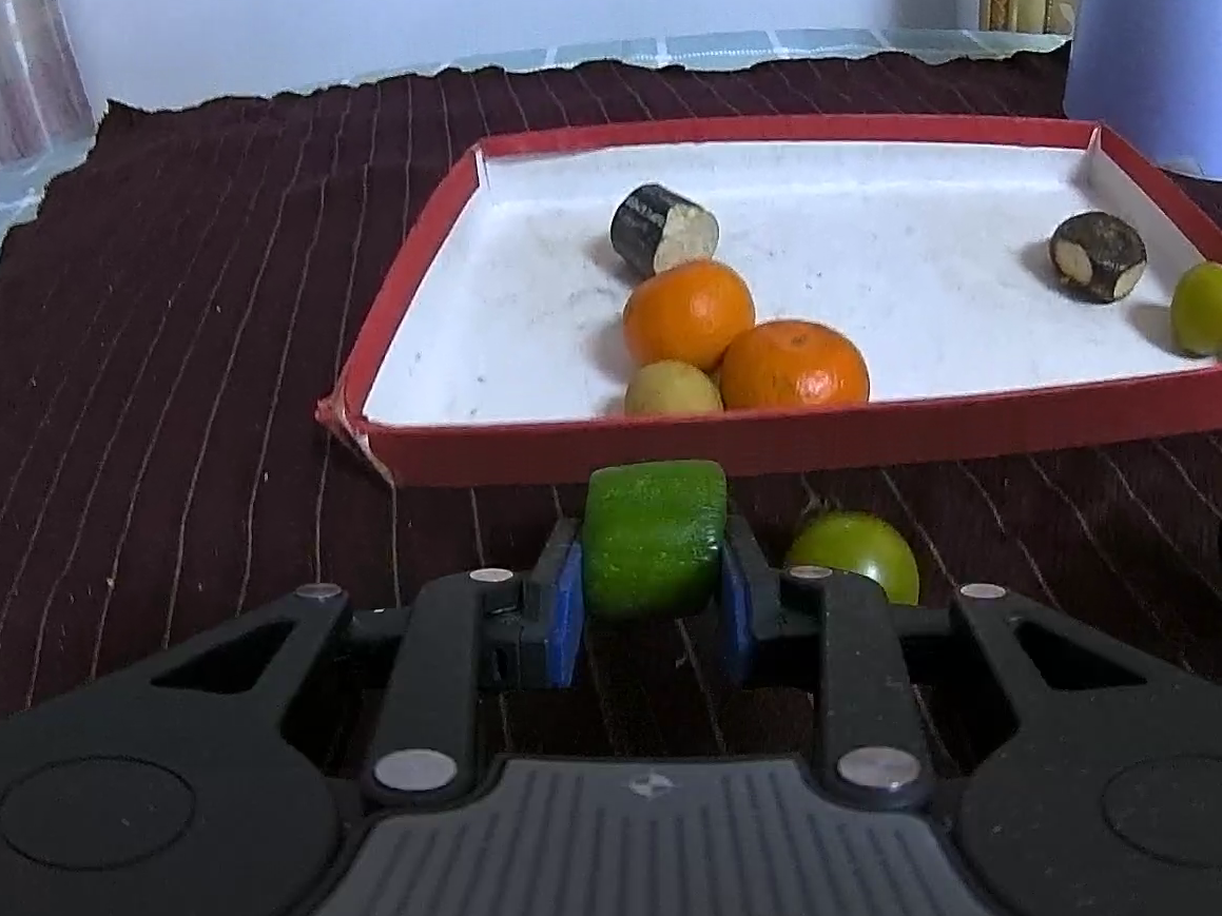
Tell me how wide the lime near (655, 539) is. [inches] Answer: 1.0 inches
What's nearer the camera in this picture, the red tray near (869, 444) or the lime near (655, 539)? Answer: The lime
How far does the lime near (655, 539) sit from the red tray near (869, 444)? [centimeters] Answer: 10.0 centimeters
